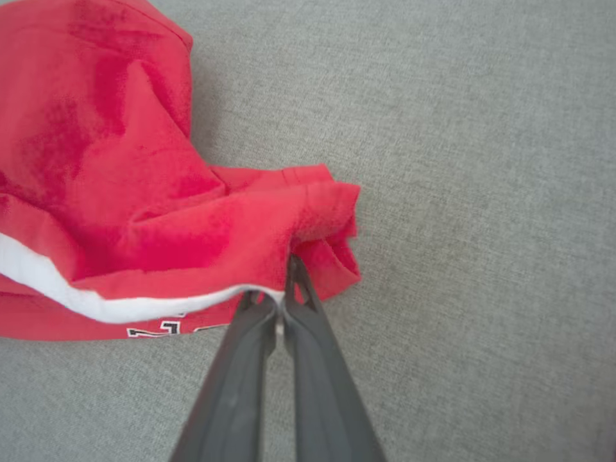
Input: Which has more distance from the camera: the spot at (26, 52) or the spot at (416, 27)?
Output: the spot at (416, 27)
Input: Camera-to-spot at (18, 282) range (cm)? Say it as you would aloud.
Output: fourteen centimetres
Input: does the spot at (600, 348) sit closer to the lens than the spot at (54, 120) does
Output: yep
